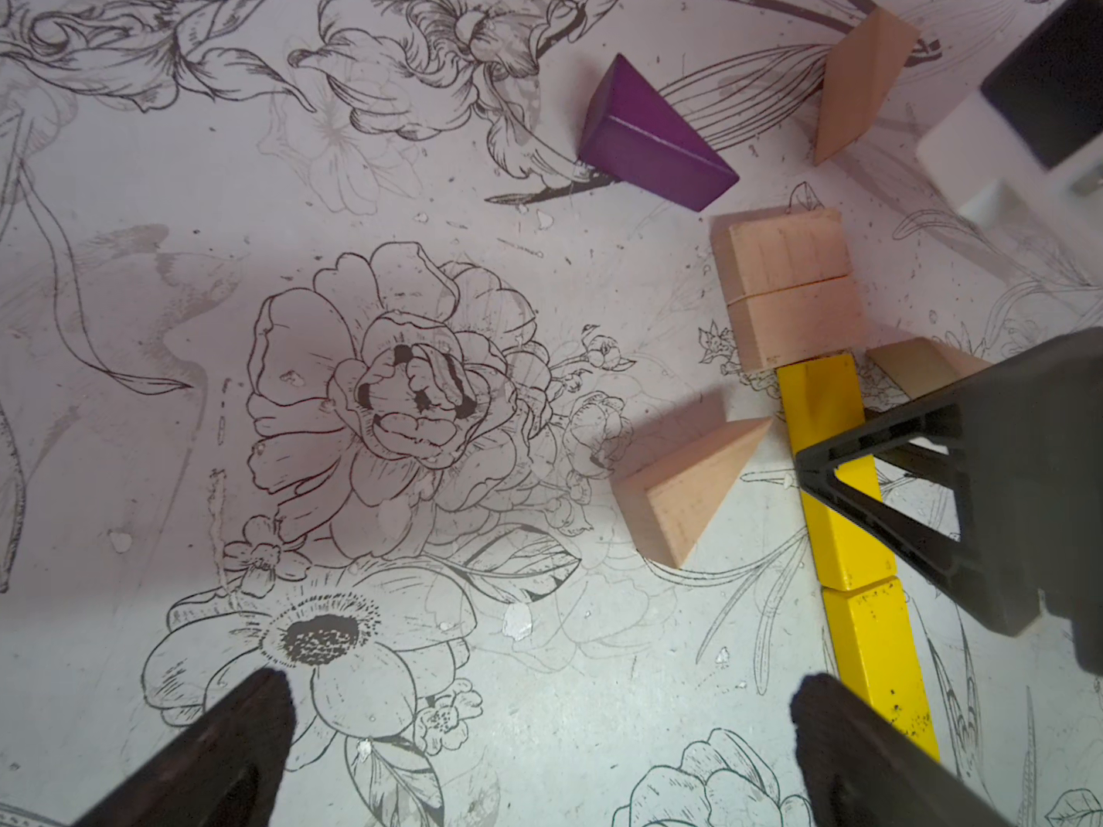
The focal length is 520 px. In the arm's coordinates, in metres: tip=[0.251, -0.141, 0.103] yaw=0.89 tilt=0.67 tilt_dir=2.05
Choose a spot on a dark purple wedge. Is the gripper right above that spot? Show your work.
Dark purple wedge: pixel (655, 137)
Going straight down, the gripper lands at: (465, 598)
Gap right in the picture ≈ 0.063 m
Gap up in the picture ≈ 0.156 m
Picture right, in the arm's axes = (cos(yaw), sin(yaw)) = (cos(0.89), sin(0.89)) = (0.629, 0.777)
Picture up, in the arm's axes = (-sin(yaw), cos(yaw)) = (-0.777, 0.629)
Move = gap right × picture right + gap up × picture up = 0.063 × (0.629, 0.777) + 0.156 × (-0.777, 0.629) = (-0.082, 0.147) m
New position = tip + move = (0.251, -0.141) + (-0.082, 0.147) = (0.169, 0.006) m
Length of the move = √((-0.082)² + 0.147²) = 0.168 m
Lined up (within 0.02 m)? 0.168 ≥ 0.02, so no
